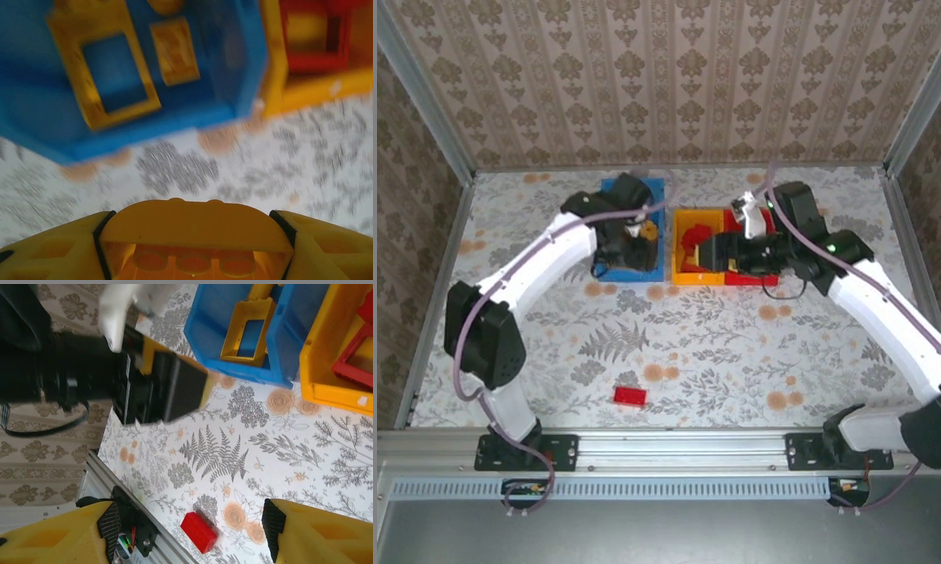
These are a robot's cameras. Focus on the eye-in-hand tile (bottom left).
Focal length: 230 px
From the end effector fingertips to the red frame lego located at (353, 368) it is 0.260 m.
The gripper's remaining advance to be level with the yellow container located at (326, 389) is 0.181 m.
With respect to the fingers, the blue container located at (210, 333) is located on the right.
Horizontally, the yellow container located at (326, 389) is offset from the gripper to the right.
